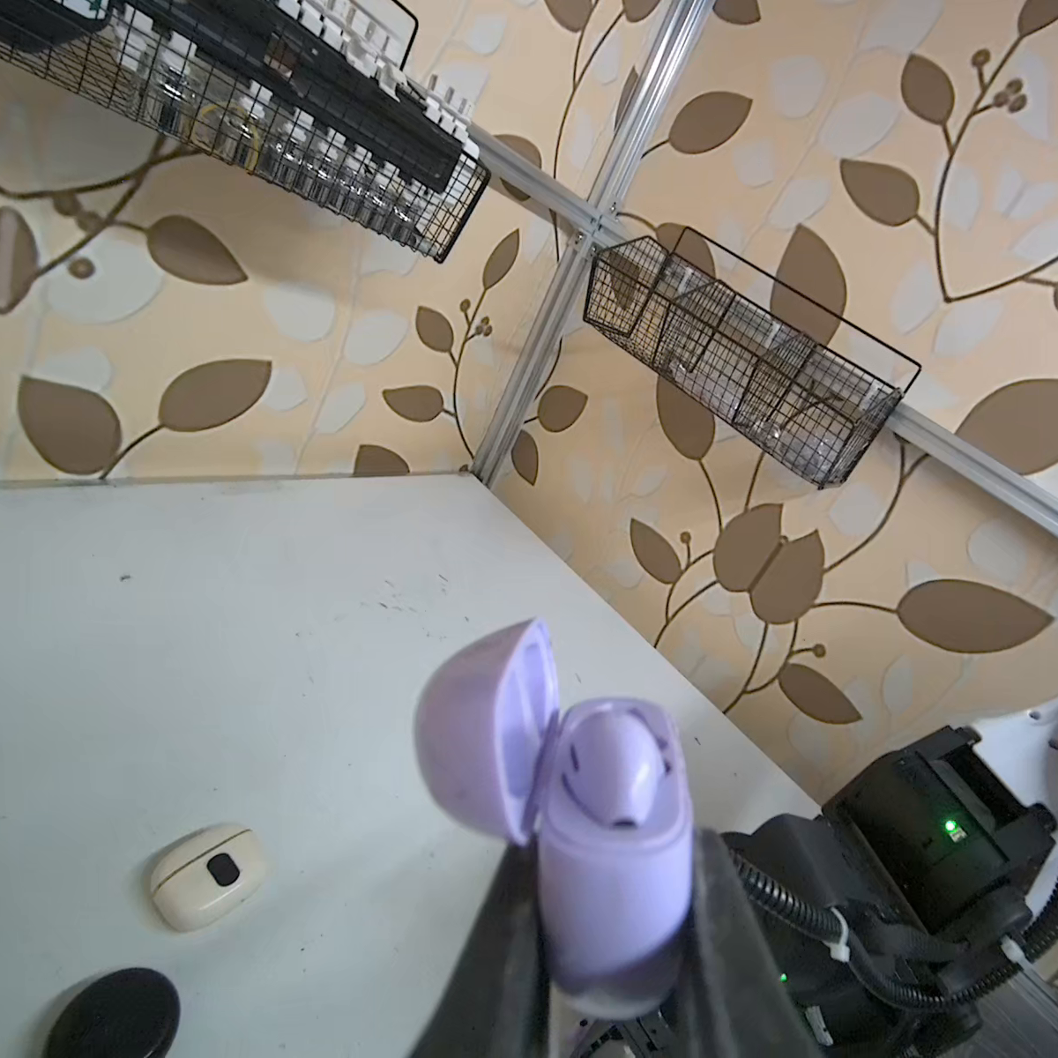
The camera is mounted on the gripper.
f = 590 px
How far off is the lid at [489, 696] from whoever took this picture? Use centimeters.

7.7cm

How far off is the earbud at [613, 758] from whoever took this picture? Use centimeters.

7.6cm

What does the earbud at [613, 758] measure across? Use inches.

0.5in

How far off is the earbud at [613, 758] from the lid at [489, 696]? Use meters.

0.018m

